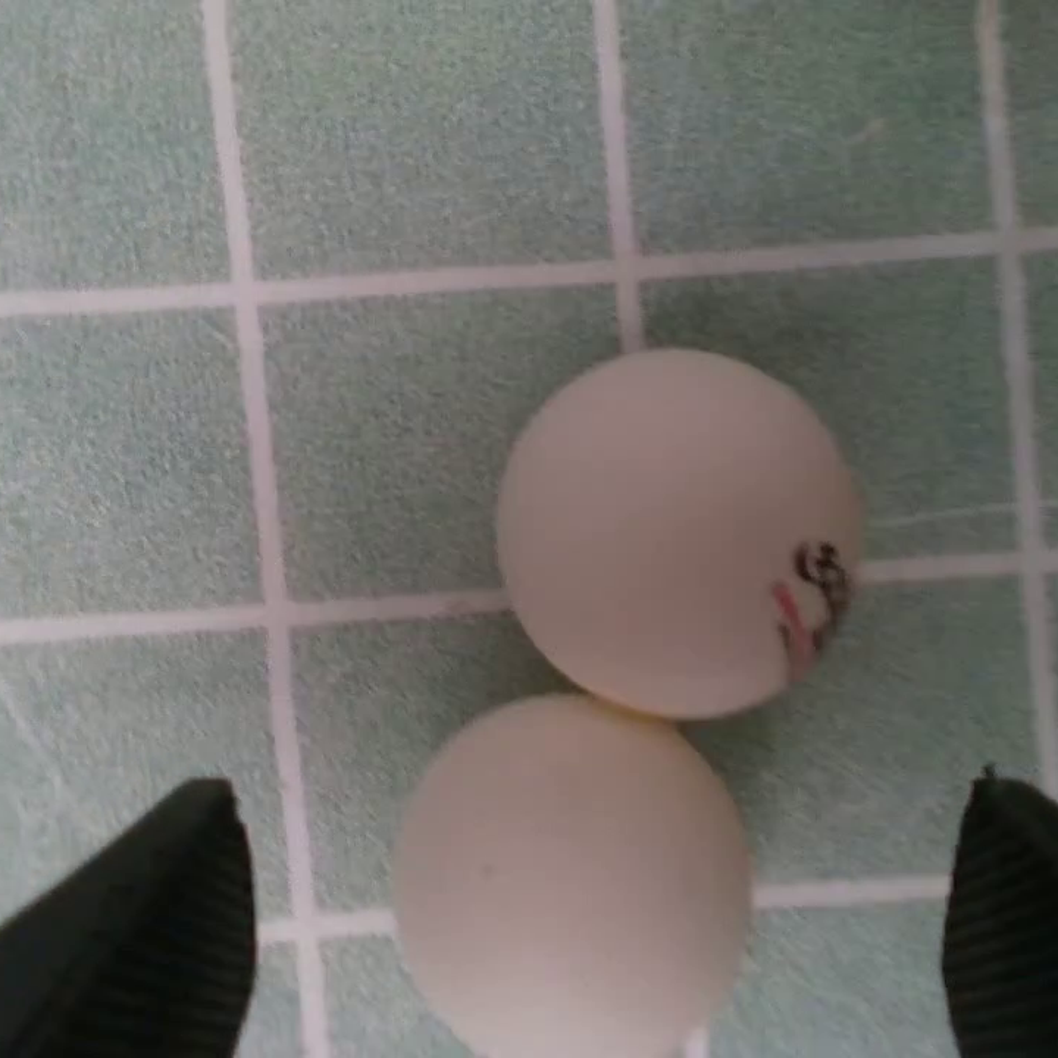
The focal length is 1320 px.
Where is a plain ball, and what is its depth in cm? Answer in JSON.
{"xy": [572, 857], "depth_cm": 13.7}
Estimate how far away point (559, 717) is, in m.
0.144
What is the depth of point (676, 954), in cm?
13.7
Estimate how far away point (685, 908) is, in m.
0.138
